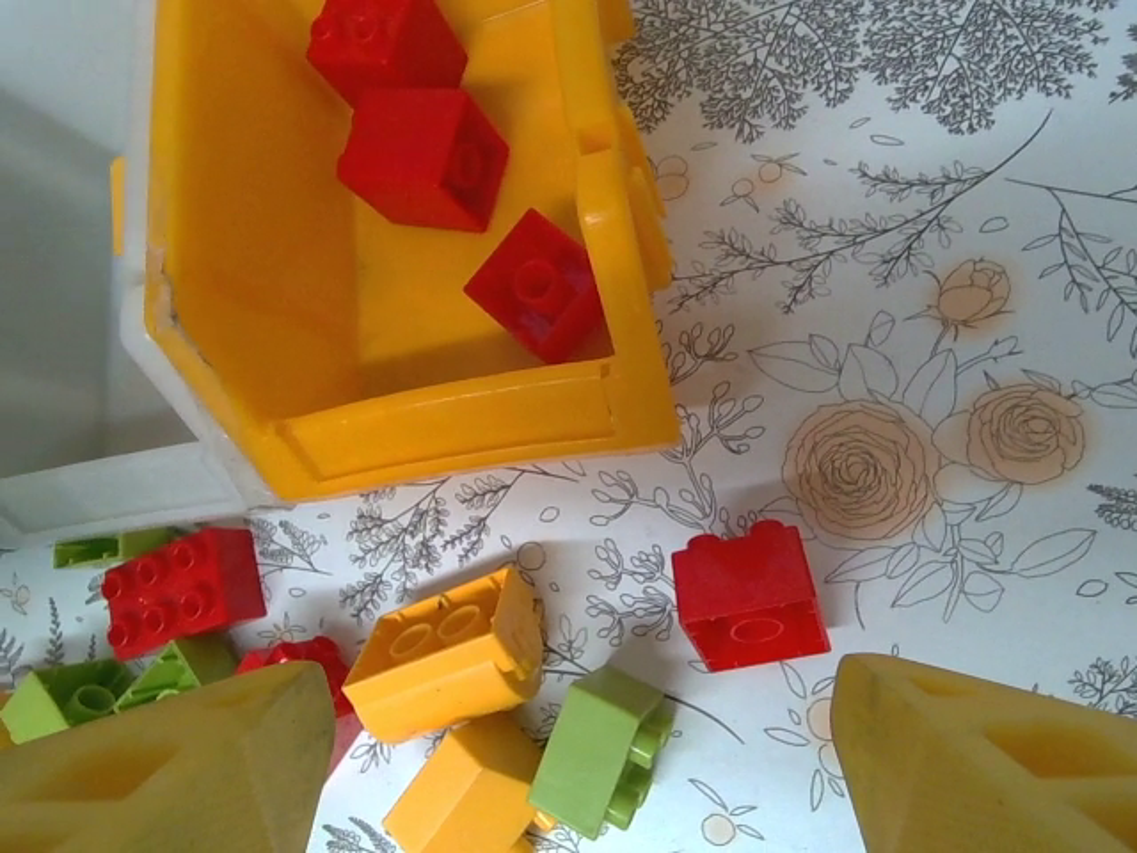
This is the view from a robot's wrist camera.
Pulling a blind down over this picture from the top, which disappears first: the red square plastic brick at pixel [743, 590] or the lime green lego at pixel [613, 724]?
the red square plastic brick
Would the red square plastic brick at pixel [743, 590] be right of centre in a horizontally flipped copy of this image?
no
Looking at a transparency of this image from its reverse side, is the orange bin at pixel [317, 320] to the left or right?
right
